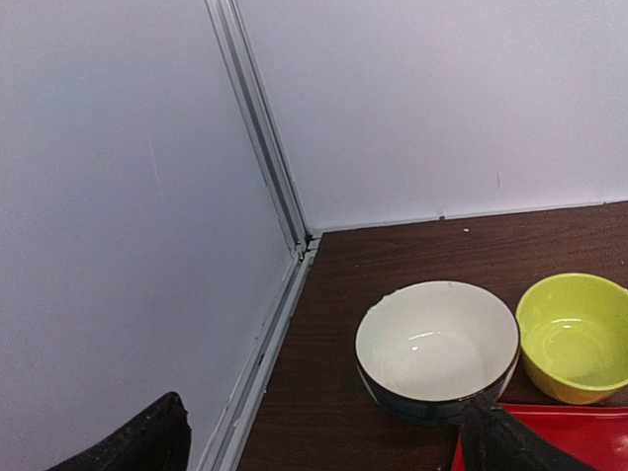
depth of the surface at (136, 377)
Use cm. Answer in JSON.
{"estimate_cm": 21.0}
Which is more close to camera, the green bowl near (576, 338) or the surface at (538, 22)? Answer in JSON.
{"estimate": "green bowl near (576, 338)"}
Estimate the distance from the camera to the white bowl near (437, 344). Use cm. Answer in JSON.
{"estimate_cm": 24.4}
